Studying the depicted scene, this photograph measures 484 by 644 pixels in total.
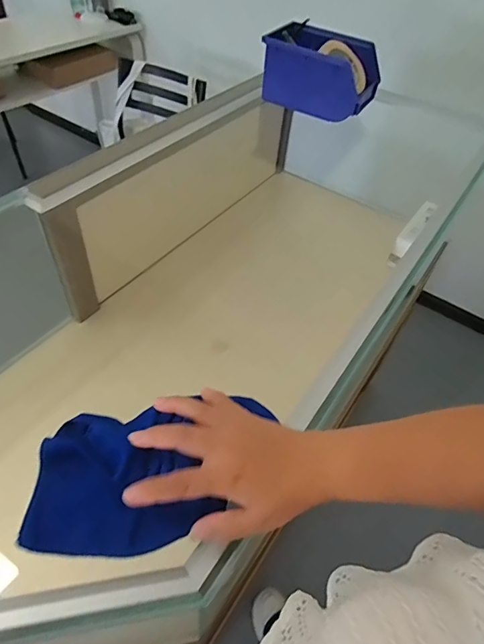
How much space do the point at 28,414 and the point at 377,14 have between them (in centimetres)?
111.7

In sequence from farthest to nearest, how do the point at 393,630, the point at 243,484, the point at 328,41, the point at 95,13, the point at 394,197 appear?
the point at 95,13 → the point at 394,197 → the point at 328,41 → the point at 243,484 → the point at 393,630

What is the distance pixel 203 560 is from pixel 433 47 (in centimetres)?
106.8

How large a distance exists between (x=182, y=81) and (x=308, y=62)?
0.869 metres

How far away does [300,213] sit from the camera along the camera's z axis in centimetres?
107.8

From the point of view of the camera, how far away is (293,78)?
821 millimetres

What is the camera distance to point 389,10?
0.920 metres

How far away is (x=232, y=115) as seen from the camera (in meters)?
0.913

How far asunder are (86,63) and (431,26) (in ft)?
4.564

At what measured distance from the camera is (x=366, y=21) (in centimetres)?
98.8

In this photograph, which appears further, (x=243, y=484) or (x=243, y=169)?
(x=243, y=169)

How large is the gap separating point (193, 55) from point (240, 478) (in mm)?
1724

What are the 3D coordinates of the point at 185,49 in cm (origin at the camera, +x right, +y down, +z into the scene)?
(-21.2, -102.1, 160.8)

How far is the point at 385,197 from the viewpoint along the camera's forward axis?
4.550 feet

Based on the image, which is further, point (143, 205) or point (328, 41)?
point (143, 205)

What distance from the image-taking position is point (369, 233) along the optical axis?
111.1 cm

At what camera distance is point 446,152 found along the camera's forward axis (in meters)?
1.105

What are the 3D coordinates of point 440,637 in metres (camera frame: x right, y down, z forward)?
(0.105, 0.167, 0.227)

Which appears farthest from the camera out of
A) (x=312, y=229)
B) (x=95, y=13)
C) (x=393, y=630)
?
(x=95, y=13)

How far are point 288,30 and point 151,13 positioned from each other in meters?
1.061

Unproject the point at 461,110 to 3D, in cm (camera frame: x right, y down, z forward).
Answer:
(48.8, -47.0, 95.3)

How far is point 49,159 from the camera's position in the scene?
249.0 centimetres
